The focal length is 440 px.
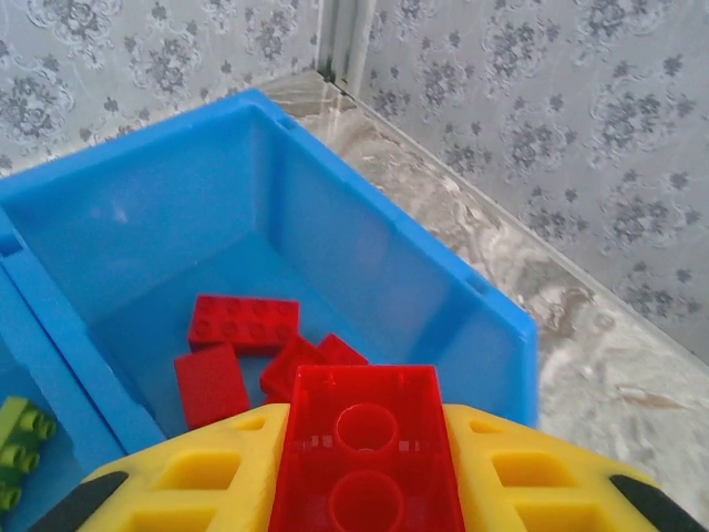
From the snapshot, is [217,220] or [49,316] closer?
[49,316]

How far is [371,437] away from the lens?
0.084 metres

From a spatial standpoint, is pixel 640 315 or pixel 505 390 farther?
pixel 640 315

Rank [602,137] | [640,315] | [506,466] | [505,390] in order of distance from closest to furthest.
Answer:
[506,466]
[505,390]
[602,137]
[640,315]

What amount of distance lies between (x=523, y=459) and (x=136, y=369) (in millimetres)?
246

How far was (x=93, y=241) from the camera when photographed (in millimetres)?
228

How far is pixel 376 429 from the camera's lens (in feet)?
0.276

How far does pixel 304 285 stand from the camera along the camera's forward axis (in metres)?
0.310

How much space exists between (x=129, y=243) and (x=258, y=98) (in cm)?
11.2

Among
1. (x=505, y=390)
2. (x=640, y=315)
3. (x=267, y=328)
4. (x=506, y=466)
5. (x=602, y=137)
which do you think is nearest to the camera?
(x=506, y=466)

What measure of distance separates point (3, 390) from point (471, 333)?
0.253 metres

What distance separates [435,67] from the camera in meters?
0.443

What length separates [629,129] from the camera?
0.344m

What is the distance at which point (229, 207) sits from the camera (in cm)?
28.8

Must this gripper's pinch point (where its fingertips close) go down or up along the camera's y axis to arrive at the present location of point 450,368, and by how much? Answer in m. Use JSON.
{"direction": "down", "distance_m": 0.021}

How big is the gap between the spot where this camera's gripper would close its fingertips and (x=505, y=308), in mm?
120

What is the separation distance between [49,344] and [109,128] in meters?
0.296

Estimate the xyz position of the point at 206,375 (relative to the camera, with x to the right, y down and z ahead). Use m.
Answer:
(-0.082, 0.058, 0.231)

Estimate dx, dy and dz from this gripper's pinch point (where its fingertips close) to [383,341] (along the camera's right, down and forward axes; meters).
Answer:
(0.014, 0.012, 0.182)

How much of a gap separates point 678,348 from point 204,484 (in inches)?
18.27

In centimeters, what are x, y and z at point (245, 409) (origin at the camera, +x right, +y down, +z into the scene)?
(-6.0, 7.4, 22.5)

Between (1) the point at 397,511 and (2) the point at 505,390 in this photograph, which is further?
(2) the point at 505,390

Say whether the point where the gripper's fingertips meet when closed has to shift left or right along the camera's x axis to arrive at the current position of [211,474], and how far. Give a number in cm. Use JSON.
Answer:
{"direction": "left", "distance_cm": 2.6}

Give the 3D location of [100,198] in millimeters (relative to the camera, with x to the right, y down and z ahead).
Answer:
(-129, -34, 215)

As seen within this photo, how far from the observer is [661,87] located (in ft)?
1.032

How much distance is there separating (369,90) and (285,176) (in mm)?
308

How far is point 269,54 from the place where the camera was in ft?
1.492
